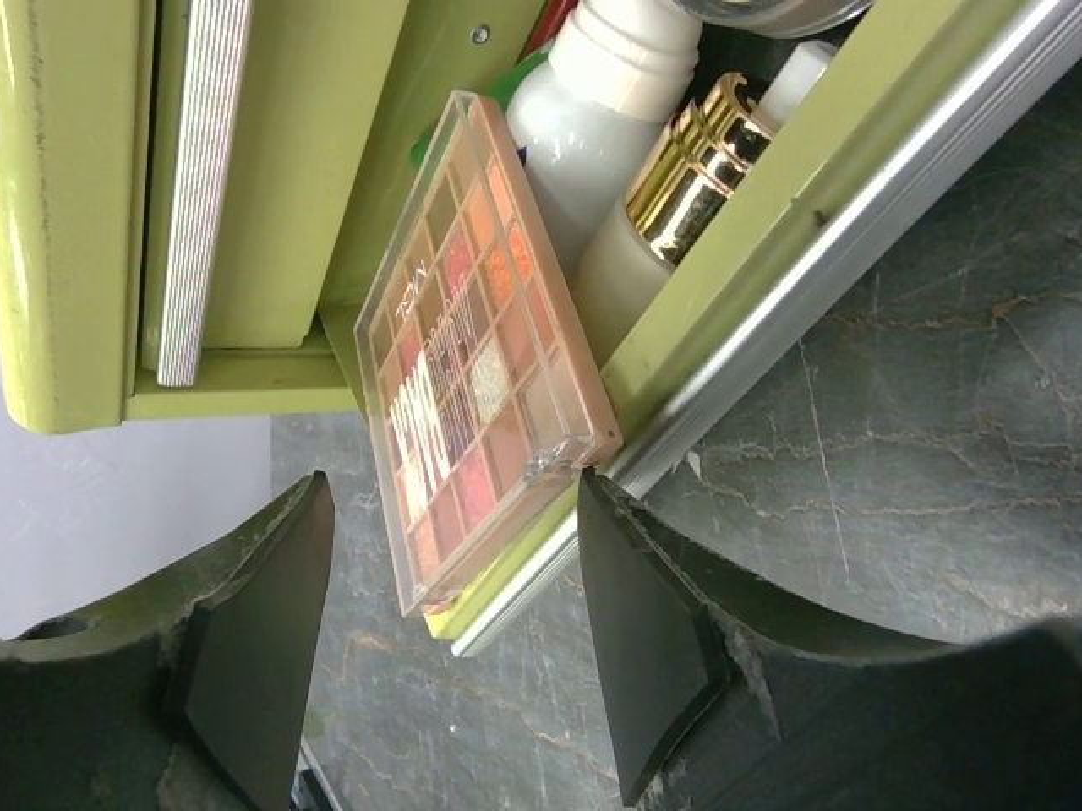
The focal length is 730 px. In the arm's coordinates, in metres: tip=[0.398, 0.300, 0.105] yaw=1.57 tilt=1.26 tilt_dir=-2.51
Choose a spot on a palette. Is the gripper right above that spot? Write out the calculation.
Palette: at (487, 404)
Where the gripper would land: (526, 484)
Error right in the picture ≈ -0.017 m
Error up in the picture ≈ 0.018 m
Picture right, in the arm's axes = (cos(yaw), sin(yaw)) = (cos(1.57), sin(1.57)) = (0.001, 1.000)
Picture up, in the arm's axes = (-sin(yaw), cos(yaw)) = (-1.000, 0.001)
Move = error right × picture right + error up × picture up = -0.017 × (0.001, 1.000) + 0.018 × (-1.000, 0.001) = (-0.018, -0.017) m
New position = tip + move = (0.398, 0.300) + (-0.018, -0.017) = (0.380, 0.283) m
Length of the move = √((-0.018)² + (-0.017)²) = 0.025 m
Lined up (within 0.02 m)? 0.025 ≥ 0.02, so no
